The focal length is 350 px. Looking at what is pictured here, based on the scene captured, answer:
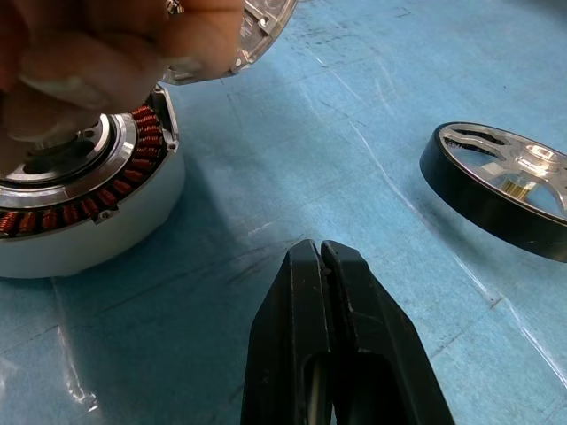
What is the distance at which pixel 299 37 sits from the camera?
24.5 cm

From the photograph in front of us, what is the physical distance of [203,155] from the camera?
170 millimetres

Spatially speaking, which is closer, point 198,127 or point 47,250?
point 47,250

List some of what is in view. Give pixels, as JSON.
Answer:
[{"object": "spoked rotor", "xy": [506, 189]}]

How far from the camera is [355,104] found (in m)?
0.21

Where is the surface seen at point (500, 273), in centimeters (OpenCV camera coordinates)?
(9.3, 2.5, 14.7)

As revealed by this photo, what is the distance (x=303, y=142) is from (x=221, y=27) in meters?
0.11

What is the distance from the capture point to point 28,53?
6.4 cm

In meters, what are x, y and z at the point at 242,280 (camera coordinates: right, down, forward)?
(-0.015, 0.025, 0.135)

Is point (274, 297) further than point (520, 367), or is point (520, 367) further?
point (520, 367)

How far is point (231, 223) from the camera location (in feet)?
0.49

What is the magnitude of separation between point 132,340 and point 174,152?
0.07 meters

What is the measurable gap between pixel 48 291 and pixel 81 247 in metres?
0.03

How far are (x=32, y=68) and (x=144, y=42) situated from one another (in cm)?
2.2

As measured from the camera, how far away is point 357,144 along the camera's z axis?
18.6 centimetres

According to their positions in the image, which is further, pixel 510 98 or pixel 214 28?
pixel 510 98

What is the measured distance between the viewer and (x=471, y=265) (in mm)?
148

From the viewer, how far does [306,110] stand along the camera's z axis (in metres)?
0.20
